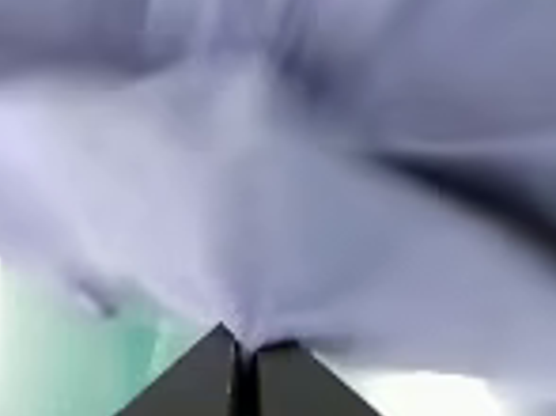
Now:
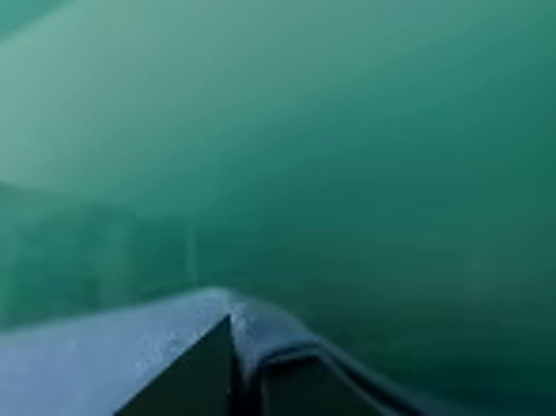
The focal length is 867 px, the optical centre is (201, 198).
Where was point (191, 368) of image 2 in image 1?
on the gripper
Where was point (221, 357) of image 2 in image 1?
on the gripper
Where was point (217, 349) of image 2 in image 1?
on the gripper
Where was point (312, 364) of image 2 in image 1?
on the gripper
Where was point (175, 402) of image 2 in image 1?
on the gripper
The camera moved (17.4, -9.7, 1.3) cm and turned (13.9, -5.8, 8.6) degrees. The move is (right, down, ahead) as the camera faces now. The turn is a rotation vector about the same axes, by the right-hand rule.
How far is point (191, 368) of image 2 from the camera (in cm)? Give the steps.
Match in image 1: it moves with the camera, so can't triangulate
Depth by eye ≈ 16.4 cm
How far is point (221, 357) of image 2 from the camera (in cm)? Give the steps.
Match in image 1: it moves with the camera, so can't triangulate
Depth by eye ≈ 16.9 cm
